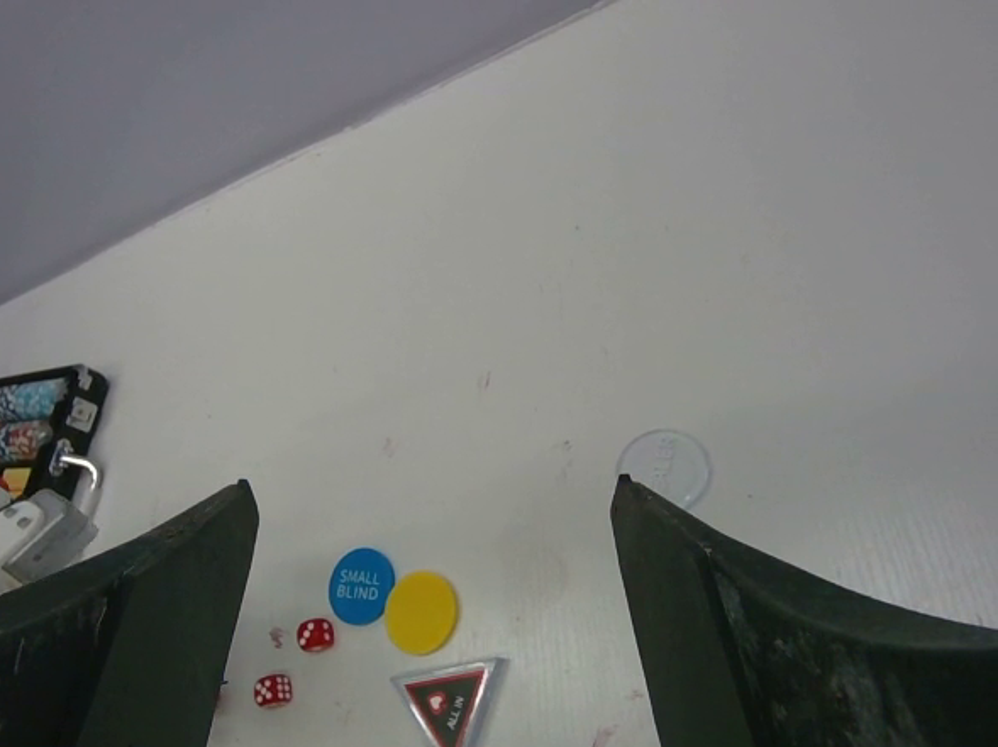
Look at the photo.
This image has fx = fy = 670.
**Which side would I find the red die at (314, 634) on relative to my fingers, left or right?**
left

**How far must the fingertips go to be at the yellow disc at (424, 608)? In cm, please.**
around 28.0 centimeters

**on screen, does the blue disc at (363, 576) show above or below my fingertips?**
below

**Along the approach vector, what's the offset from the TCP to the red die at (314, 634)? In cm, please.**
around 8.8 centimeters

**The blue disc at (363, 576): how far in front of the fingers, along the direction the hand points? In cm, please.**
around 11.8 centimeters

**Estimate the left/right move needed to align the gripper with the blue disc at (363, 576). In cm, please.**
left by 5.7 centimeters

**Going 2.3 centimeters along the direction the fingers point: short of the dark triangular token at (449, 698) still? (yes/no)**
yes

